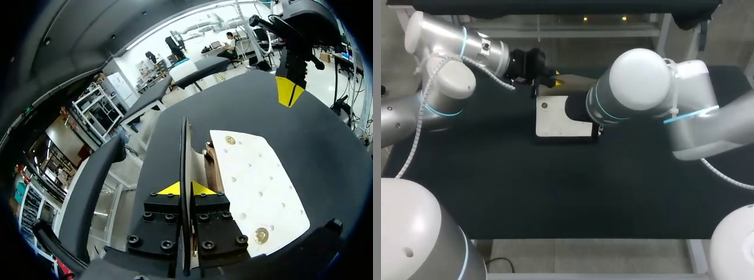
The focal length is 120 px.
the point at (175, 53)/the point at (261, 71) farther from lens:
point at (175, 53)
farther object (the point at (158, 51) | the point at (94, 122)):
point at (158, 51)
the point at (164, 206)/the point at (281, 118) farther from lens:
point at (281, 118)
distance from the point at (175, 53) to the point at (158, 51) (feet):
3.4
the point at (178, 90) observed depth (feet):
14.6
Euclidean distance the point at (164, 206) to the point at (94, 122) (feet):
12.2
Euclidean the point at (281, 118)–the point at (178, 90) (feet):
15.0
